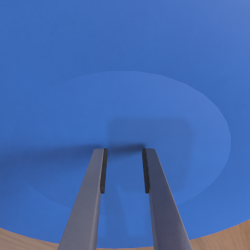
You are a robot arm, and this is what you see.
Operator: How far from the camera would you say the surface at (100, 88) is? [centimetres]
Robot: 8.7
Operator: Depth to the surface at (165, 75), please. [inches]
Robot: 3.3
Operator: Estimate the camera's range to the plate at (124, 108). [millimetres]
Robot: 95
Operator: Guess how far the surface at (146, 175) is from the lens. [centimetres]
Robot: 9.4
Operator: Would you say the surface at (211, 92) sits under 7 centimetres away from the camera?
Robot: No.
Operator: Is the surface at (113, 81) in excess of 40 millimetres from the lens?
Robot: Yes.
